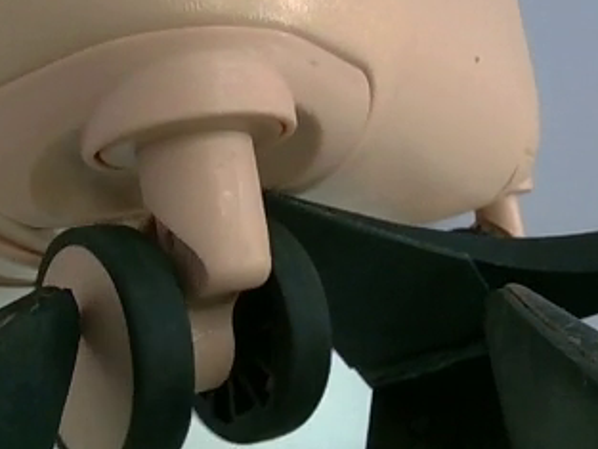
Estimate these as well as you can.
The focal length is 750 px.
Between the point at 415,239 and the point at 205,48, the one that comes first in depth is the point at 205,48.
Between the point at 127,161 and the point at 532,344, the one that comes first in depth is the point at 532,344.
The direct distance between the point at 532,344 and the point at 14,54 works out to 10.5 centimeters.
